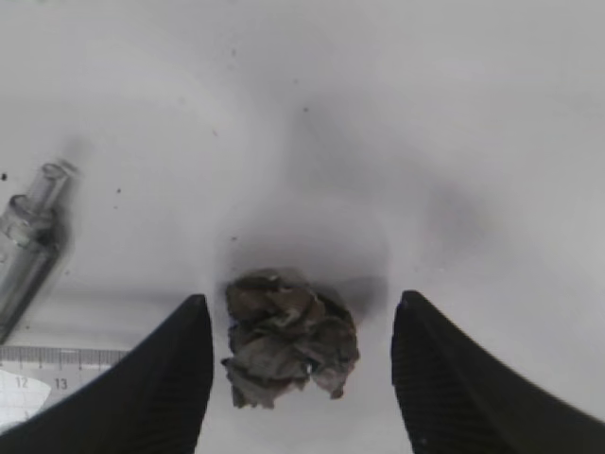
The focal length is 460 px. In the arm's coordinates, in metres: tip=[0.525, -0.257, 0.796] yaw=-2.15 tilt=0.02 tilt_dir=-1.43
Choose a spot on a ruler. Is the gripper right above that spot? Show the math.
Ruler: at (39, 375)
Spot straight below the gripper: (299, 306)
Gap right in the picture ~ -0.070 m
Gap up in the picture ~ -0.019 m
Picture right, in the arm's axes = (cos(yaw), sin(yaw)) = (cos(-2.15), sin(-2.15)) = (-0.547, -0.837)
Picture up, in the arm's axes = (-sin(yaw), cos(yaw)) = (0.837, -0.547)
Move = gap right * picture right + gap up * picture up = -0.070 * (-0.547, -0.837) + (-0.019) * (0.837, -0.547) = (0.022, 0.069) m
New position = tip + move = (0.525, -0.257) + (0.022, 0.069) = (0.547, -0.188) m
Distance to move = sqrt(0.022**2 + 0.069**2) = 0.072 m
Lined up (within 0.02 m)? 0.072 >= 0.02, so no
